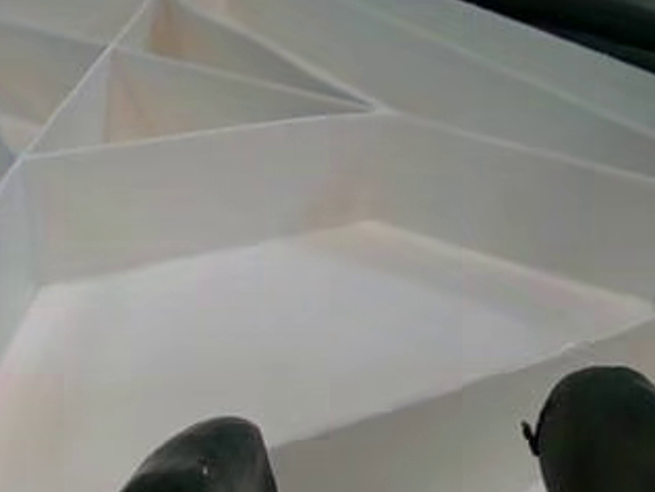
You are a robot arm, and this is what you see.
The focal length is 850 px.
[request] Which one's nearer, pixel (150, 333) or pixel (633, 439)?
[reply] Pixel (633, 439) is in front.
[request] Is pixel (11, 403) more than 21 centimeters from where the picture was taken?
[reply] No.
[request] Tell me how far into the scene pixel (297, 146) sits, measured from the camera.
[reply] It's roughly 21.9 centimeters from the lens.
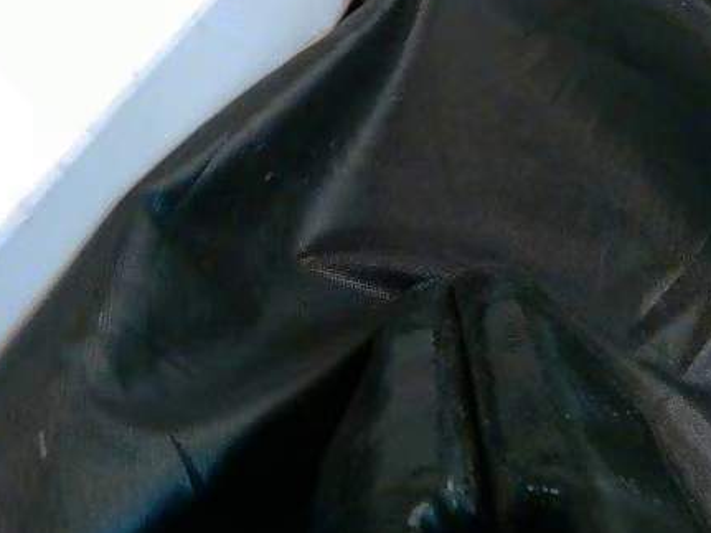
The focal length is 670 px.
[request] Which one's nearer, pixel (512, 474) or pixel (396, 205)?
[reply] Pixel (512, 474) is in front.
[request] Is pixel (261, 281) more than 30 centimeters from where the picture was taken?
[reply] No.
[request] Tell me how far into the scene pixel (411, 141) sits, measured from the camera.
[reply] It's roughly 12.5 centimeters from the lens.
